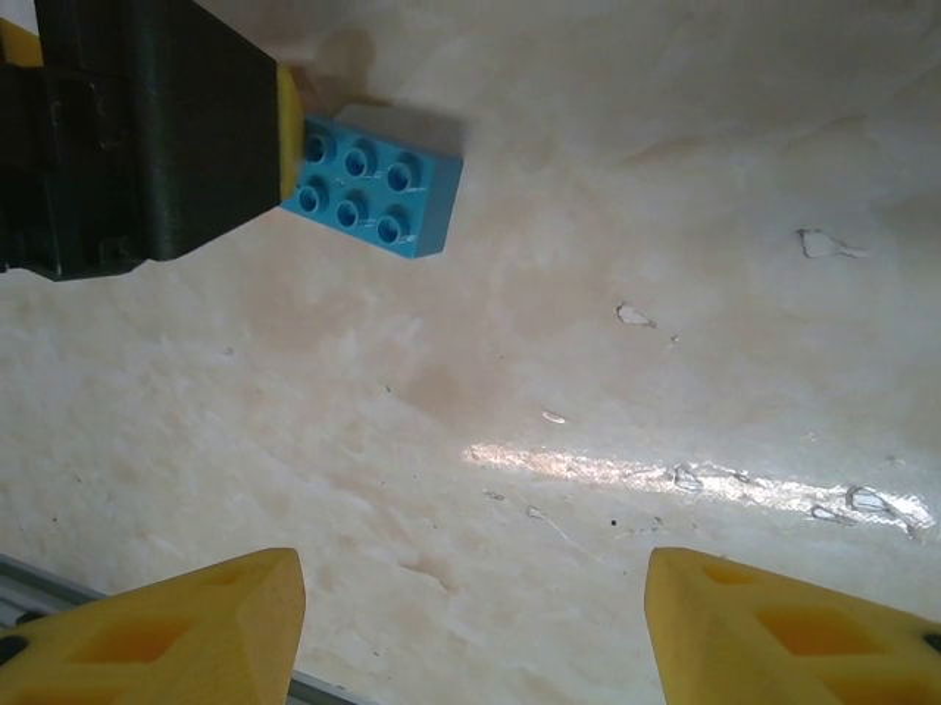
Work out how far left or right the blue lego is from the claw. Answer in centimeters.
2.9 cm left, more or less.
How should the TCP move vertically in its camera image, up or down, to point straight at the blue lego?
Shift up, then it points at the blue lego.
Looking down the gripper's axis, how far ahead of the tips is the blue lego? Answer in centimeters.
The blue lego: 11.5 cm.
